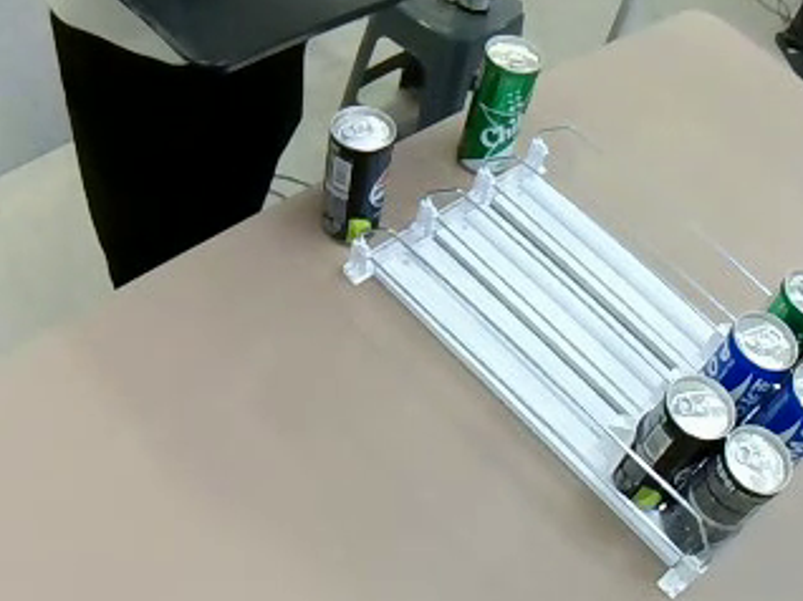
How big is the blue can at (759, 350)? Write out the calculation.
Physical size: about 6.1 cm
Opposite edges: (724, 386), (783, 327)
Size in pixels = sqrt((783 - 724)^2 + (386 - 327)^2) = 83 px
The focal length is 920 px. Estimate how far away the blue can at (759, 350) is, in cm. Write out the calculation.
Depth = focal length * physical size / size in pixels = 920 * 6.1 / 83 = 67.6 cm
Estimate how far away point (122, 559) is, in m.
0.60
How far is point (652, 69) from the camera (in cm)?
100.7
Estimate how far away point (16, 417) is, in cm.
63.7
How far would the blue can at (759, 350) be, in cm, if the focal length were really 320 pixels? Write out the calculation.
Depth = focal length * physical size / size in pixels = 320 * 6.1 / 83 = 23.5 cm
